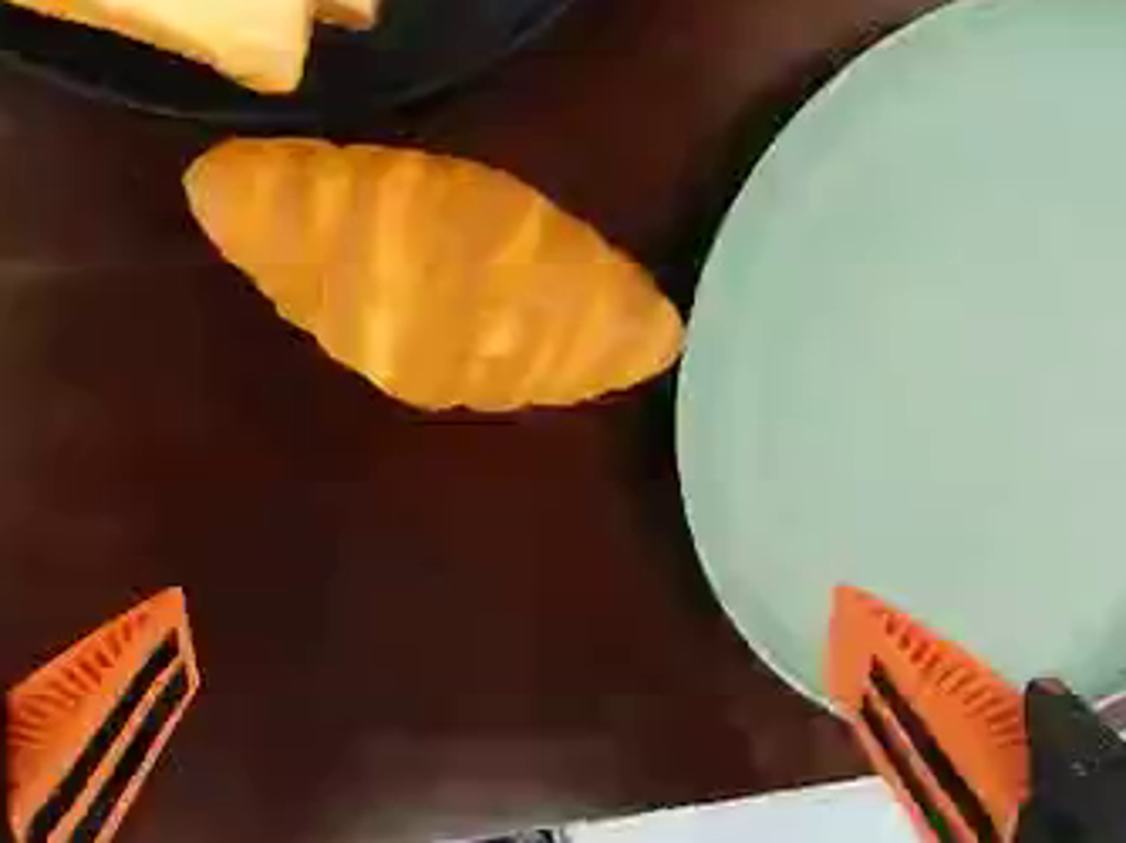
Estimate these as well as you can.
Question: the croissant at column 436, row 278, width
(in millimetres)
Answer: 62 mm wide.

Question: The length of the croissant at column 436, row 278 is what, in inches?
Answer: around 5 in

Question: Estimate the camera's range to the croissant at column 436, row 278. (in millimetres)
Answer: Roughly 201 mm from the viewpoint.

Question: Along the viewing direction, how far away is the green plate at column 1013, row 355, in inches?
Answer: Looks like 11 in.

